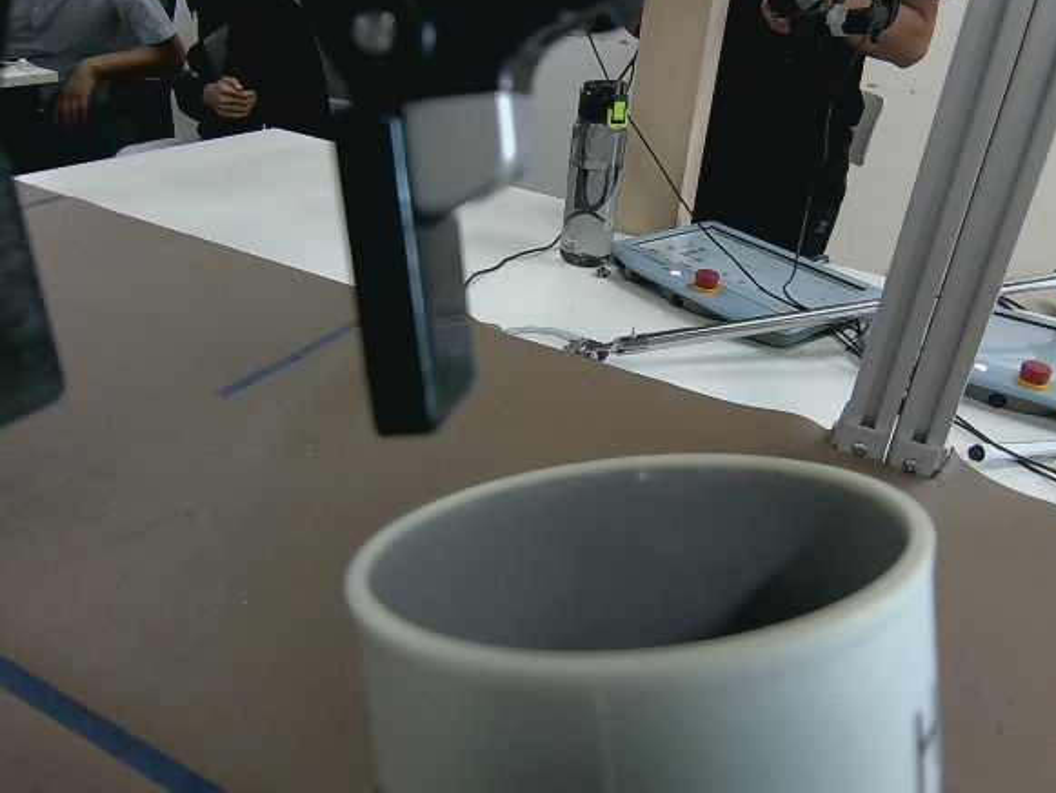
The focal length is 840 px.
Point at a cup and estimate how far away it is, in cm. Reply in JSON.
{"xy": [637, 704], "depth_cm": 7.8}
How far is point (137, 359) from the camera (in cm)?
57.4
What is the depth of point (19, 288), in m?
0.124
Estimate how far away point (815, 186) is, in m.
1.473
